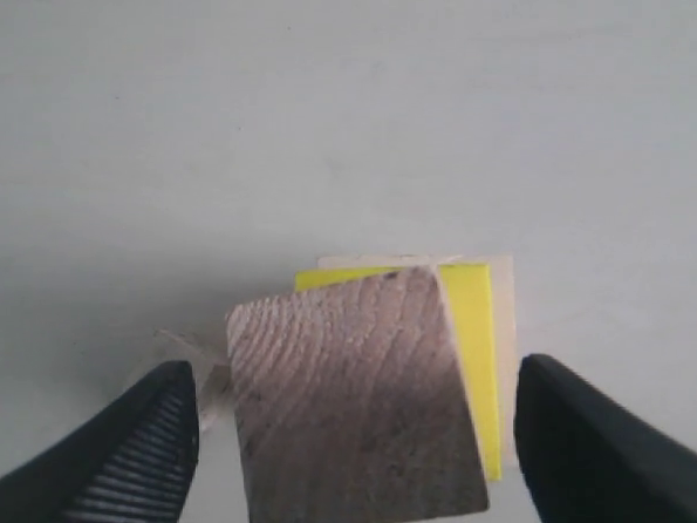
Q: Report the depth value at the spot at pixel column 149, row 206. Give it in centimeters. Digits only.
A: 35.8
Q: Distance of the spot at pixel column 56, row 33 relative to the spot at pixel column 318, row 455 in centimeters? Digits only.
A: 39.1
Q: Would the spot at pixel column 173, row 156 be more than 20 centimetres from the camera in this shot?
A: Yes
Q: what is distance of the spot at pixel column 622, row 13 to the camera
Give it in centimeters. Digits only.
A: 31.0
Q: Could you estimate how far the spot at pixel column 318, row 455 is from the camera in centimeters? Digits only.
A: 11.9
